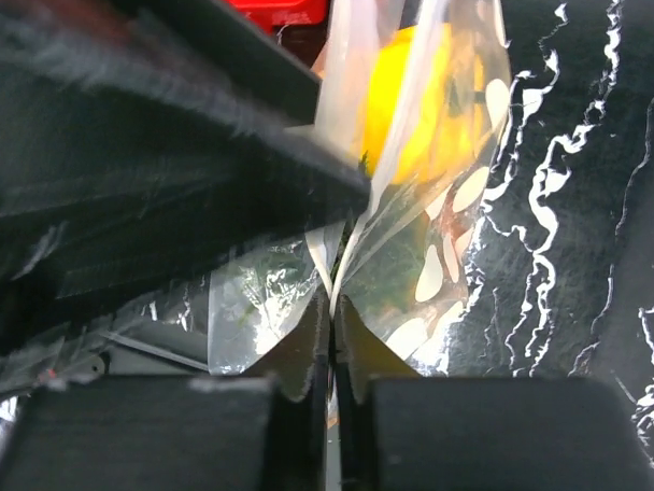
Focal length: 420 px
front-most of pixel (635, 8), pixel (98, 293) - Pixel (98, 293).
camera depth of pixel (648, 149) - 29 cm.
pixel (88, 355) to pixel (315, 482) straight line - 44 cm.
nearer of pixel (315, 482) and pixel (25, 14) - Pixel (25, 14).
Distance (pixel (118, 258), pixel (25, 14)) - 5 cm.
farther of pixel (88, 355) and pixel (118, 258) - Pixel (88, 355).
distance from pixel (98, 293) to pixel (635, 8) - 37 cm.
